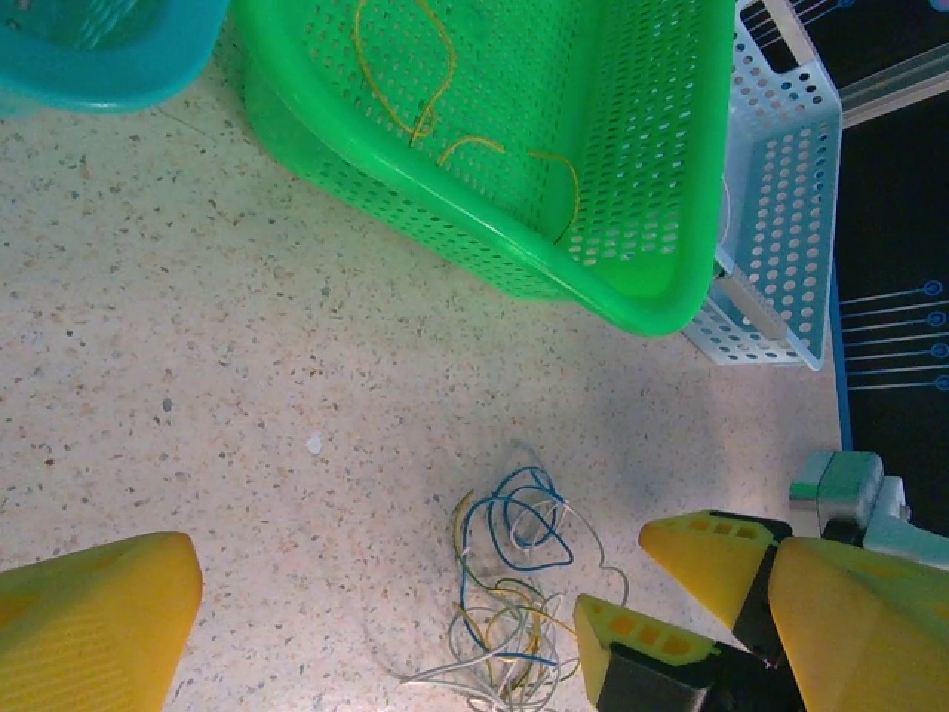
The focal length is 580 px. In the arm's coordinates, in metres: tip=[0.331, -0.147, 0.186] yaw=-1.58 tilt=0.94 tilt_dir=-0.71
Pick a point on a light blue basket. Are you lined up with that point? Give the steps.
Light blue basket: at (80, 55)
Going straight down, the gripper lands at: (186, 507)
Gap right in the picture ≈ -0.059 m
Gap up in the picture ≈ 0.103 m
Picture right, in the arm's axes = (cos(yaw), sin(yaw)) = (cos(-1.58), sin(-1.58)) = (-0.009, -1.000)
Picture up, in the arm's axes = (-sin(yaw), cos(yaw)) = (1.000, -0.009)
Move = gap right × picture right + gap up × picture up = -0.059 × (-0.009, -1.000) + 0.103 × (1.000, -0.009) = (0.104, 0.058) m
New position = tip + move = (0.331, -0.147) + (0.104, 0.058) = (0.435, -0.089) m
Length of the move = √(0.104² + 0.058²) = 0.119 m
Lined up (within 0.02 m)? 0.119 ≥ 0.02, so no
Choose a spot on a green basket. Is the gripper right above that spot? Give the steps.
Green basket: at (611, 85)
Going straight down, the gripper lands at: (186, 507)
Gap right in the picture ≈ 0.234 m
Gap up in the picture ≈ 0.275 m
Picture right, in the arm's axes = (cos(yaw), sin(yaw)) = (cos(-1.58), sin(-1.58)) = (-0.009, -1.000)
Picture up, in the arm's axes = (-sin(yaw), cos(yaw)) = (1.000, -0.009)
Move = gap right × picture right + gap up × picture up = 0.234 × (-0.009, -1.000) + 0.275 × (1.000, -0.009) = (0.273, -0.236) m
New position = tip + move = (0.331, -0.147) + (0.273, -0.236) = (0.604, -0.383) m
Length of the move = √(0.273² + (-0.236)²) = 0.361 m
Lined up (within 0.02 m)? 0.361 ≥ 0.02, so no
